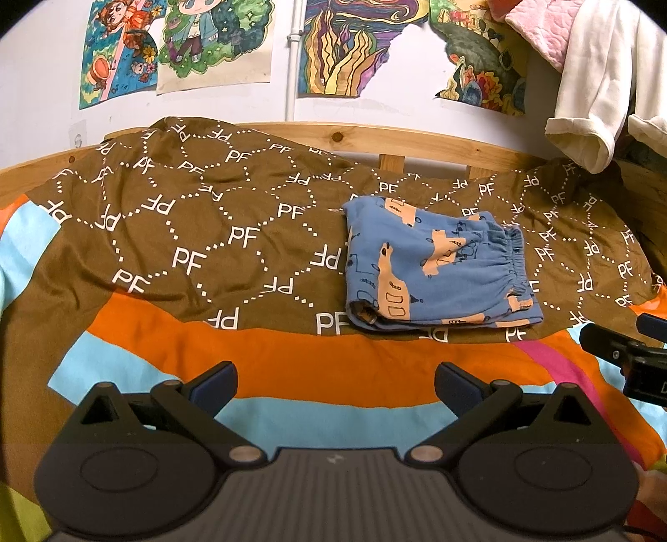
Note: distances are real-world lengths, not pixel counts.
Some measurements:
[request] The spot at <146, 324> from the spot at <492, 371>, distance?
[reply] 29.5 centimeters.
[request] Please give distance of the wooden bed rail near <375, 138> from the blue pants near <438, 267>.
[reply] 34.5 centimeters.
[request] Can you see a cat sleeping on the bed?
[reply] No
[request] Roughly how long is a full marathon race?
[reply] A full marathon is about 42.2 kilometres long.
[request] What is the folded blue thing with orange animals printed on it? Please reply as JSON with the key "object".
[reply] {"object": "folded pants"}
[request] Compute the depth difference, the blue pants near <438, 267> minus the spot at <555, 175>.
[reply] -14.7 centimeters.
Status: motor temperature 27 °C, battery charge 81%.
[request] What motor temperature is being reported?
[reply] The motor temperature is reported as 27 °C.
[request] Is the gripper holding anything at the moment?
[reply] No, nothing
